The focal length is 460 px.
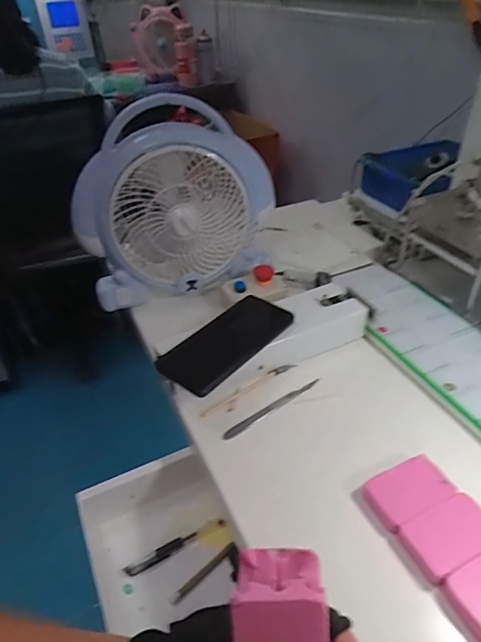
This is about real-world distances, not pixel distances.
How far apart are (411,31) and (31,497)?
75.16 inches

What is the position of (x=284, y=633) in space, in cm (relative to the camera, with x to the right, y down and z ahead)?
(2.2, 15.4, 22.5)

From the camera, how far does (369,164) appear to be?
3.082 feet

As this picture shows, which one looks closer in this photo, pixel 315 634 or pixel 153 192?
pixel 315 634

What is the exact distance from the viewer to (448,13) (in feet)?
3.849

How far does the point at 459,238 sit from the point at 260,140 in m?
1.103

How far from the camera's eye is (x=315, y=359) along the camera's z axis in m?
0.562

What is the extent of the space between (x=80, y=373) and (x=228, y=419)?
3.995 ft

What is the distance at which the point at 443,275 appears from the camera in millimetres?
719

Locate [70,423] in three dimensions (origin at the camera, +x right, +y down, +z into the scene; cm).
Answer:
(-60.6, 36.7, 162.6)

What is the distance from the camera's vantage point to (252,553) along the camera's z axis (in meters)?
0.263

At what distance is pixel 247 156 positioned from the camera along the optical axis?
619 millimetres

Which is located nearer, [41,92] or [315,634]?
[315,634]

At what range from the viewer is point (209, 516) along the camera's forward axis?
0.514m

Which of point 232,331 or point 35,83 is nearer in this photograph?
point 232,331

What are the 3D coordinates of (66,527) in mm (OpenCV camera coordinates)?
(-629, 746, 1652)

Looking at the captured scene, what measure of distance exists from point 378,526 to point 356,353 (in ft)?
0.717

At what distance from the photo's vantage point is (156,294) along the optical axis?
66.0cm

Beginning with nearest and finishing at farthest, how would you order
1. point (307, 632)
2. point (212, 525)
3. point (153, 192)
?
point (307, 632) < point (212, 525) < point (153, 192)

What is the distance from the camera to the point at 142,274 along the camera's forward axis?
0.633 meters

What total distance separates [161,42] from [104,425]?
147.5 centimetres

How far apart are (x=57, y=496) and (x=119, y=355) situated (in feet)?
1.907

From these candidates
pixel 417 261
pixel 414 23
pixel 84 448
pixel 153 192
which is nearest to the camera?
pixel 153 192
